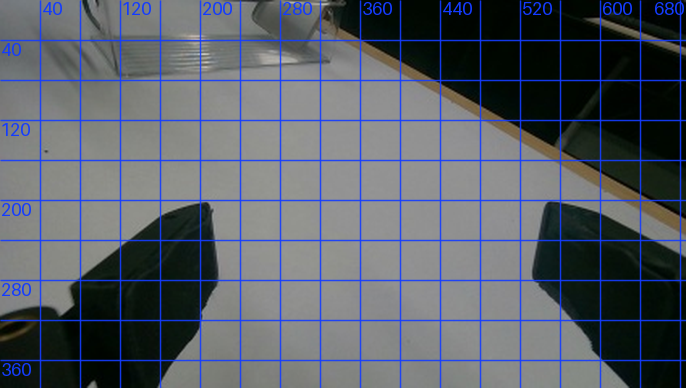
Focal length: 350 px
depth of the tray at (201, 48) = 386 millimetres.
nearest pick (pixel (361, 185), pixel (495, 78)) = Pixel (361, 185).
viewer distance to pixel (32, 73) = 283 millimetres.
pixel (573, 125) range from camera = 1484 millimetres.
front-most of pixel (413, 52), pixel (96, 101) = Pixel (96, 101).
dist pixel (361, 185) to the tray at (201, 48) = 254 millimetres.
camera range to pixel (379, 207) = 259 millimetres.
